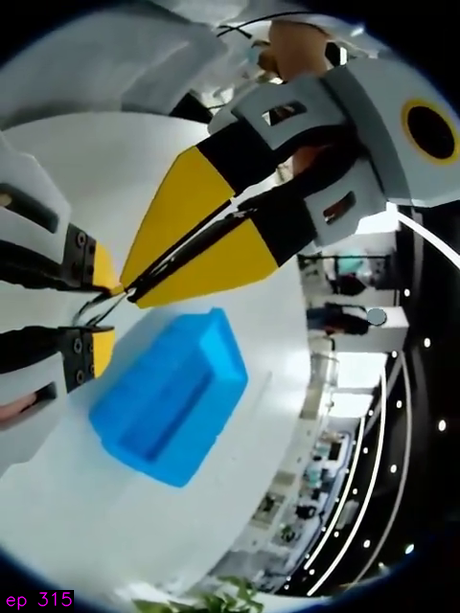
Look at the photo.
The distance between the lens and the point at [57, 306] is 5 in.
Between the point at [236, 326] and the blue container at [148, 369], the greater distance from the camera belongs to the point at [236, 326].
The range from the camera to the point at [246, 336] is 15 in.
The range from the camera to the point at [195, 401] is 10 in.
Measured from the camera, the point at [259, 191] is 18 in away.
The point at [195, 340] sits 7 in from the camera.
